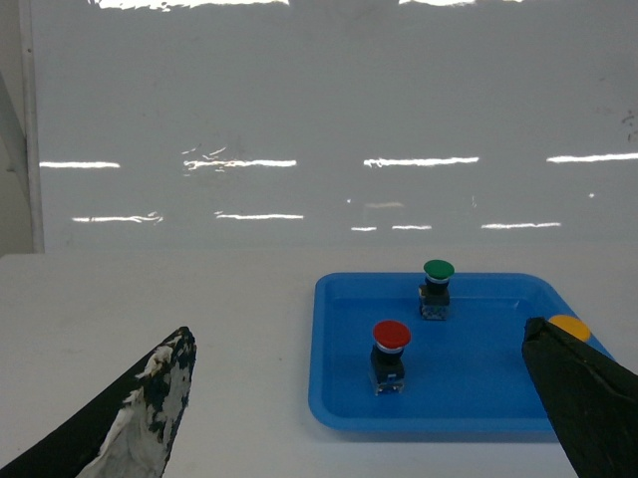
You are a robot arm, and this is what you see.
I need to know if the spot at (252,429) is closer than 0.8 m to the camera. -> Yes
Tell me the distance between the camera and the spot at (192,301). -> 0.577 m
Say the depth of the spot at (590,154). -> 0.720 m
Which of the spot at (100,325) and the spot at (255,36) is at the greater distance from the camera? -> The spot at (255,36)
At what distance from the camera does the spot at (58,25) appear? -> 0.662 m
Where along the depth axis is the spot at (25,211), counting from the camera? -> 0.712 m
Length of the straight line joining the spot at (58,25) and the spot at (255,36)? -> 0.324 m
